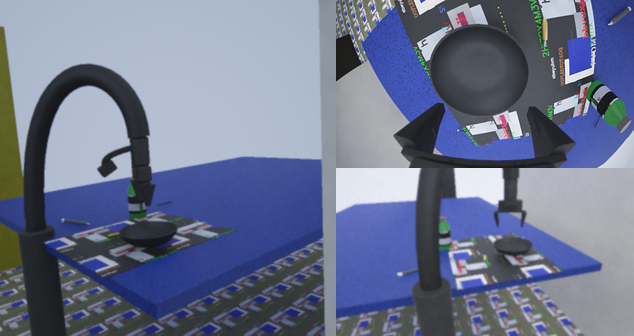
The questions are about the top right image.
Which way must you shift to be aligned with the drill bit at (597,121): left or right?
Right, that's it.

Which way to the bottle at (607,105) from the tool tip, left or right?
From what I can see, right.

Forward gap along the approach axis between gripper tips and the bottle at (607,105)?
3 cm from the fingertips.

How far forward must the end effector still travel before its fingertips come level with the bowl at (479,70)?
9 cm or so.

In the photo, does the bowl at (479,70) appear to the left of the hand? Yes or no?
yes

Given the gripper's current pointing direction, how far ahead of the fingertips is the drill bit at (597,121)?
Looks like 9 cm.

